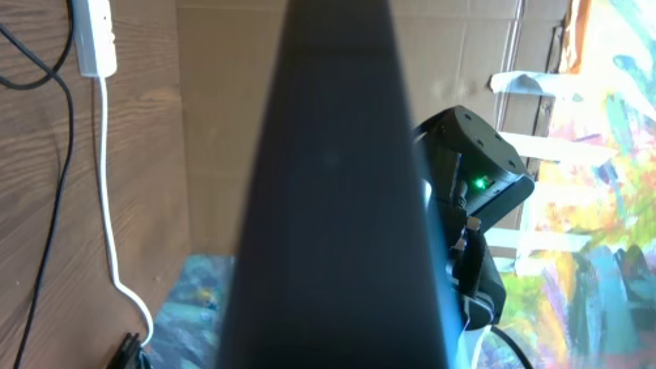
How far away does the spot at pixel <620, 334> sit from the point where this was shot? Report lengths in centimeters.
About 122.9 centimeters from the camera.
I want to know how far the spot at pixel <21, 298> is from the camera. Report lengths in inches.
The depth is 16.0 inches.
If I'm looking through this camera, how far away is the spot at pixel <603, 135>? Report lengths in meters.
1.058 meters.
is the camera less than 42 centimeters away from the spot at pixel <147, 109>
no
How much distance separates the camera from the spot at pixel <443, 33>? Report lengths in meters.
Roughly 0.960 meters.
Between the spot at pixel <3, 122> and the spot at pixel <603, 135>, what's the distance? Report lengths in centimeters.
Best guess: 118.6 centimeters.
